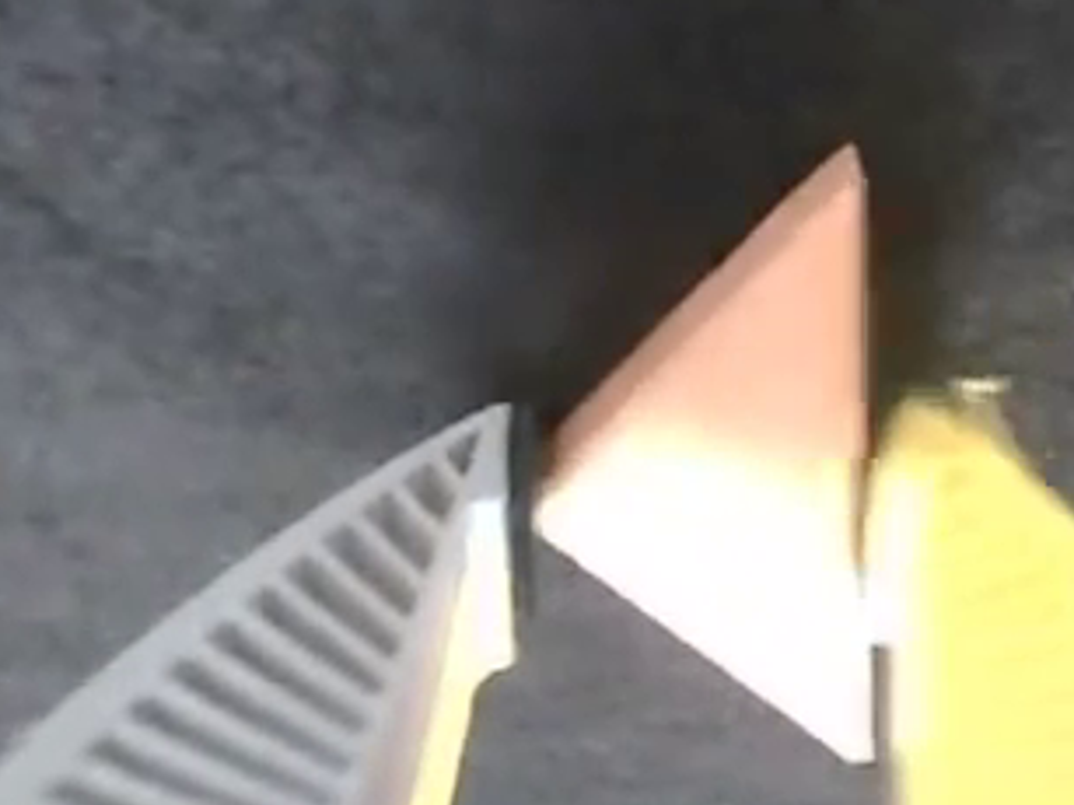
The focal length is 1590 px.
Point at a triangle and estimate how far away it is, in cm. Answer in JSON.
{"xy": [743, 449], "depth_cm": 11.4}
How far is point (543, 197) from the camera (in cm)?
10.8
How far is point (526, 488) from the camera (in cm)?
11.8
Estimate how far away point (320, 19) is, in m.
0.103
